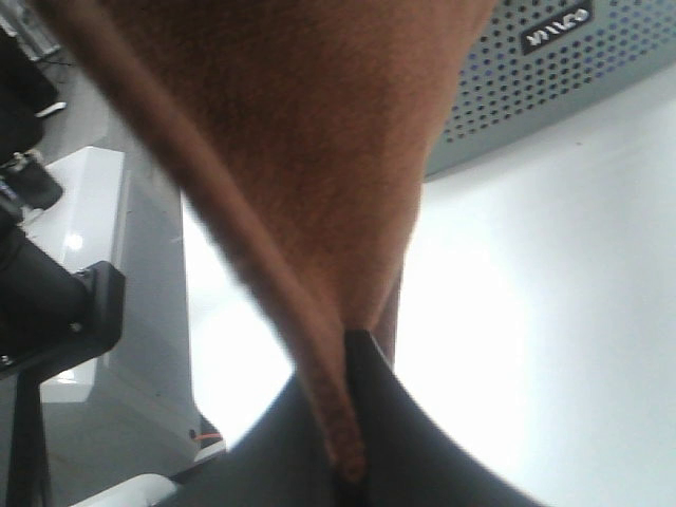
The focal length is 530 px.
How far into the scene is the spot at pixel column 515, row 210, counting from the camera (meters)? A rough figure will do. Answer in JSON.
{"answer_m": 0.41}

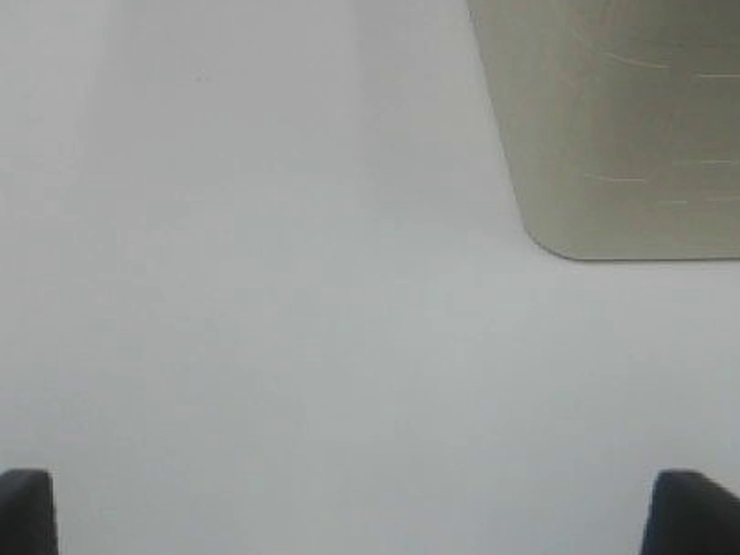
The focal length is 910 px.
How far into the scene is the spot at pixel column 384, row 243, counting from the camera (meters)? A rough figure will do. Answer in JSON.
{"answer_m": 0.49}

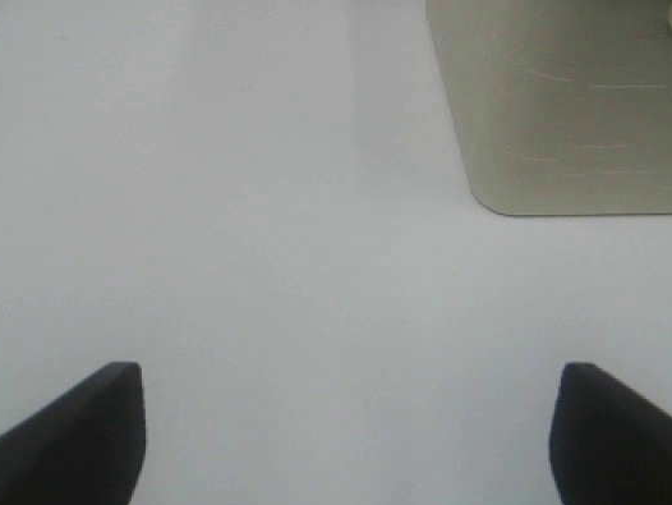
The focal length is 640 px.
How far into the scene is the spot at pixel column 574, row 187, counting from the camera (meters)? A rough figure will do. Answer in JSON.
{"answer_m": 0.46}

